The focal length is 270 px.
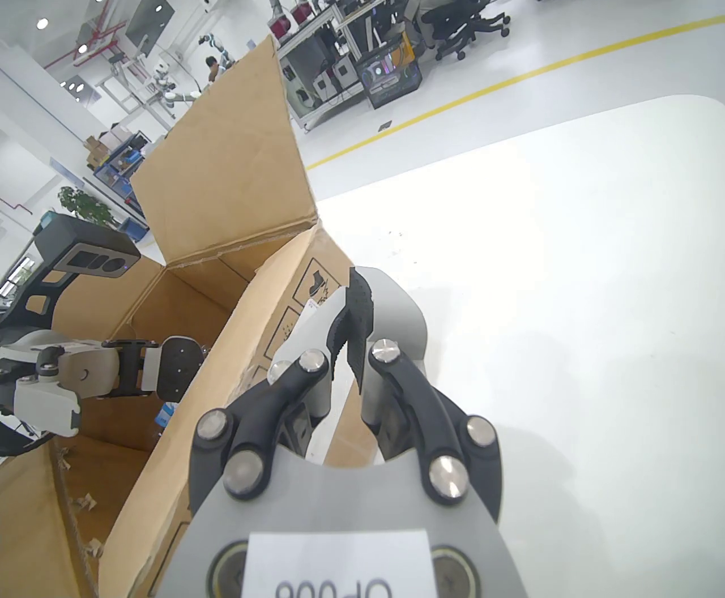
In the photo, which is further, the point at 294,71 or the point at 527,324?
the point at 294,71

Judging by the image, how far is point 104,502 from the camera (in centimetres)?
18.7

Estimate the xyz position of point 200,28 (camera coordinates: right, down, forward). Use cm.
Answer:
(-248.7, -434.0, 411.8)

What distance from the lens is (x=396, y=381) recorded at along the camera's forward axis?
76 millimetres

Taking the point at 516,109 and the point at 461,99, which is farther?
the point at 461,99

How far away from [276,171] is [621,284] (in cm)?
27.9

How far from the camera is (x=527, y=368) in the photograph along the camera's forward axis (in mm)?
204

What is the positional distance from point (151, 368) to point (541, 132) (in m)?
0.528

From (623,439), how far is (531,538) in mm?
82

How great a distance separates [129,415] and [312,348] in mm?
363

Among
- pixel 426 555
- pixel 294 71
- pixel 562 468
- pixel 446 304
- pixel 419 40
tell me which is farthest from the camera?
pixel 294 71

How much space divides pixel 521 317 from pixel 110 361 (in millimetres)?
345

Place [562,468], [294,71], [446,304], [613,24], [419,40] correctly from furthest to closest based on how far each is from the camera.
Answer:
1. [294,71]
2. [419,40]
3. [613,24]
4. [446,304]
5. [562,468]

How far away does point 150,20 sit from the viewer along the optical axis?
4.158 m

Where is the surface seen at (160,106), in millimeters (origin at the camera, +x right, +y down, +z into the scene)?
(-3347, -3229, 4490)

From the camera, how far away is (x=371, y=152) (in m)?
2.091

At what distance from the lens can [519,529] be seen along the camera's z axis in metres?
0.153

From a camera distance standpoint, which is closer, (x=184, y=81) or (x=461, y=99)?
(x=461, y=99)

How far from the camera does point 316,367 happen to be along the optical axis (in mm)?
84

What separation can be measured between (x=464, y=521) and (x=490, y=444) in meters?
0.019

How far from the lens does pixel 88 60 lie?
13.971 ft

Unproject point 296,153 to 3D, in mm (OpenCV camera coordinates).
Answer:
(-37, -90, 176)

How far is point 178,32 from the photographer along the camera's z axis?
4.214m
